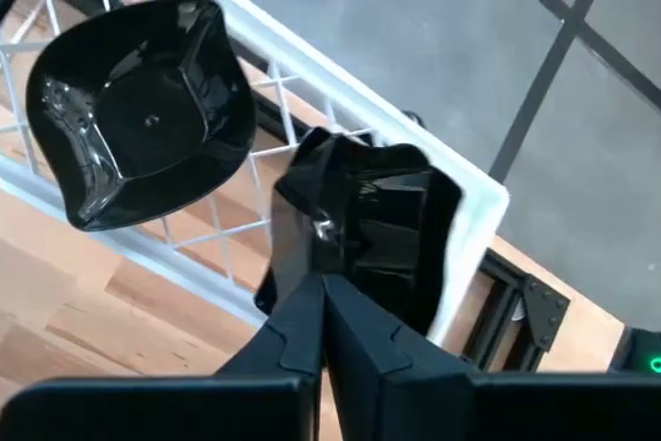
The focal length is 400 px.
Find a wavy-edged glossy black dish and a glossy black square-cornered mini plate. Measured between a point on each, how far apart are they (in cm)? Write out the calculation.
Wavy-edged glossy black dish: pixel (140, 116), depth ~ 17.4 cm
Glossy black square-cornered mini plate: pixel (380, 239), depth ~ 17.5 cm
Offset in the image plane ~ 11.9 cm
Depth offset = 17.5 - 17.4 = 0.1 cm
Total distance = sqrt(offset in the image plane**2 + depth offset**2) = sqrt(11.9**2 + 0.1**2) = 11.9 cm
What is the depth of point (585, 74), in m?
1.53
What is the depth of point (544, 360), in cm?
42.1
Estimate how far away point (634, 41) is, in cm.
162.0
